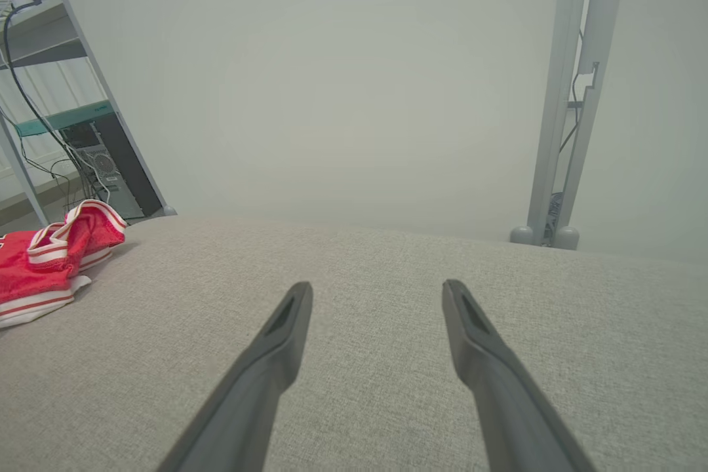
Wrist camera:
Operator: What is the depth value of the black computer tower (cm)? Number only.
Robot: 140.1
